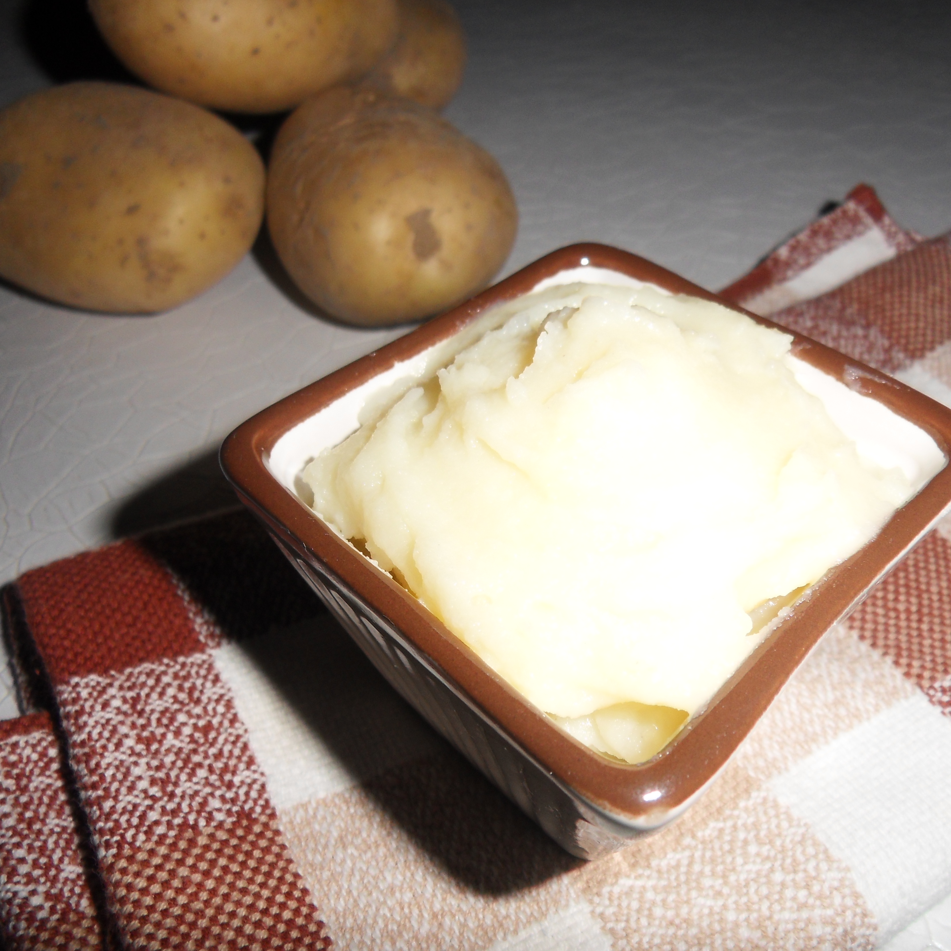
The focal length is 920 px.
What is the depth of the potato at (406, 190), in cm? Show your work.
Endpoints: (265, 207), (516, 207)
True size ≈ 7.3 cm
Apparent size = 516 − 265 = 251 px
Distance from the camera = focal length × true size / apparent size = 920 × 7.3 / 251 = 26.8 cm
